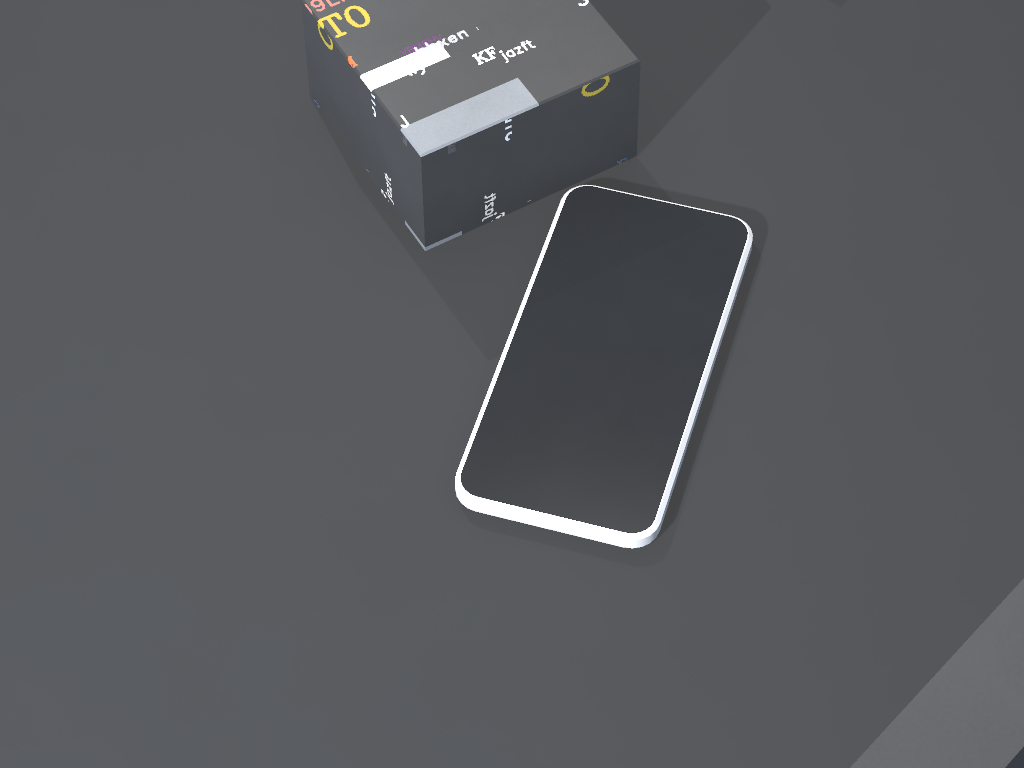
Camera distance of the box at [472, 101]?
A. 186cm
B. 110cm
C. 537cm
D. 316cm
B.
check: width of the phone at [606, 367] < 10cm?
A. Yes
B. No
A.
